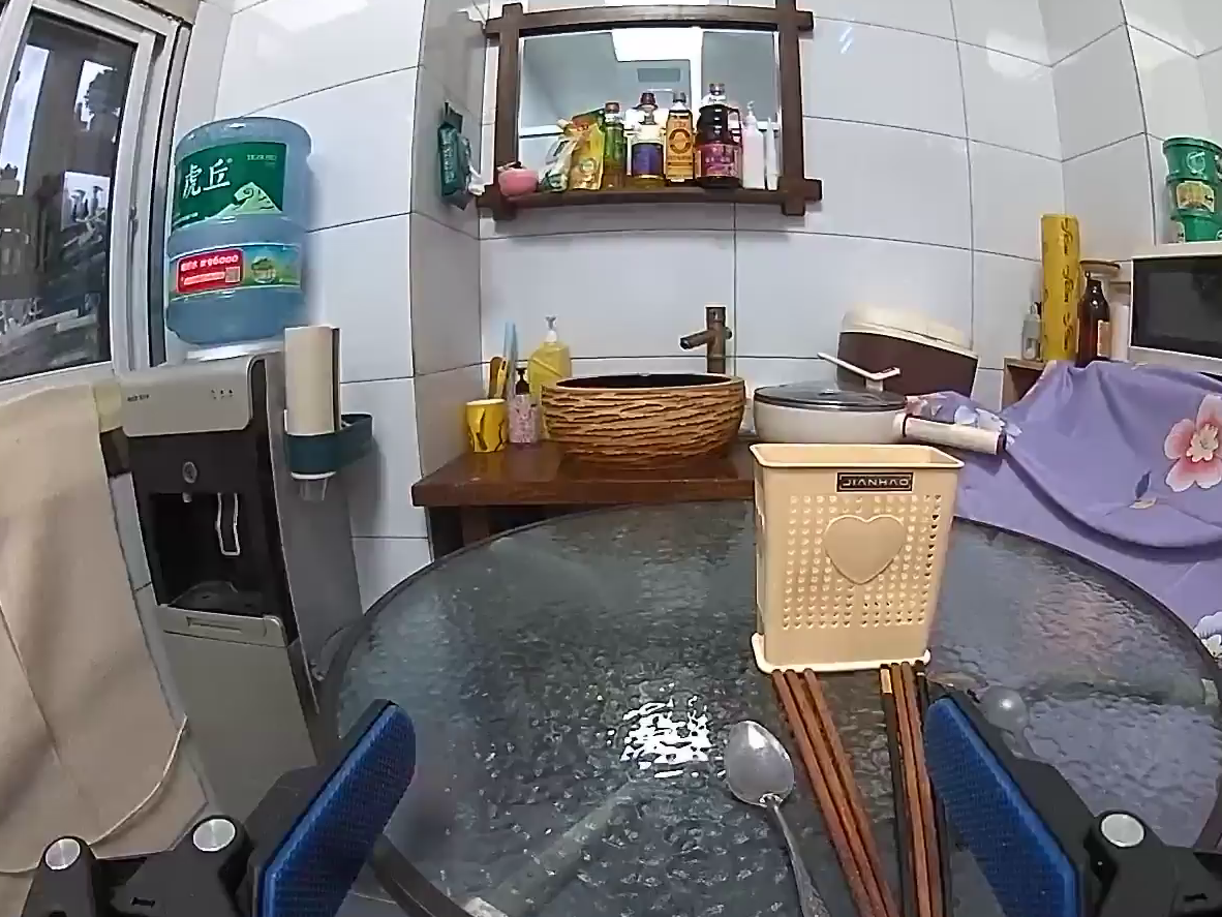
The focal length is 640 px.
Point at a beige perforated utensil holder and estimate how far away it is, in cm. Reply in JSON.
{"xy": [853, 519], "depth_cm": 40.6}
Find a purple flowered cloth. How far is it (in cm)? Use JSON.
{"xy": [1202, 478], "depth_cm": 69.4}
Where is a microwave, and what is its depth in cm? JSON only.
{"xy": [1191, 281], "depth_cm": 79.5}
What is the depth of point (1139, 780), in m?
0.28
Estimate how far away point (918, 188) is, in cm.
129.0
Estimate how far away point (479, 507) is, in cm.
104.9
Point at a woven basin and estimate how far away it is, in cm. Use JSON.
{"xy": [629, 417], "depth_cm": 102.6}
